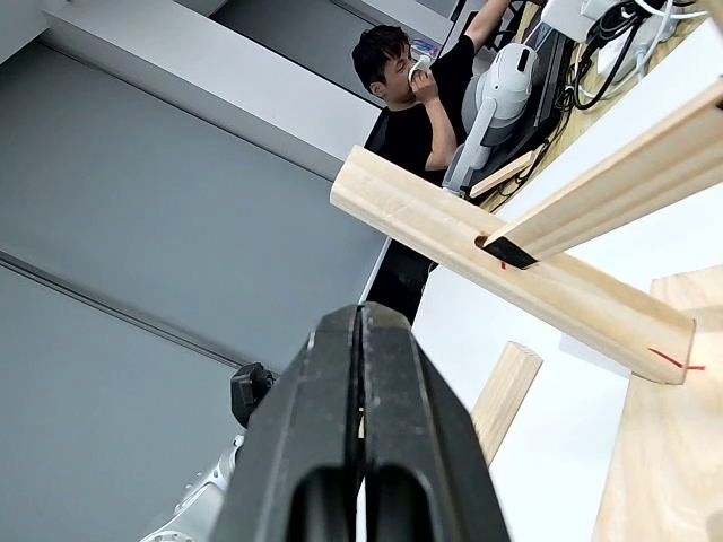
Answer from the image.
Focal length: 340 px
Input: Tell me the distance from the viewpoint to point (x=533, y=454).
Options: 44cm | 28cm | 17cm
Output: 28cm
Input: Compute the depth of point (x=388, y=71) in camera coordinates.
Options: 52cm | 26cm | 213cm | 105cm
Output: 105cm
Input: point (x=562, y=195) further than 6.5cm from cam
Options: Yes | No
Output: Yes
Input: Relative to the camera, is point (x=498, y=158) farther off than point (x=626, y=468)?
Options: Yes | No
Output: Yes
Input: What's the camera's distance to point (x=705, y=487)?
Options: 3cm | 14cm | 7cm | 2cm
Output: 14cm
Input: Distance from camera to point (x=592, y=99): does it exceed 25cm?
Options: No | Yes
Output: Yes
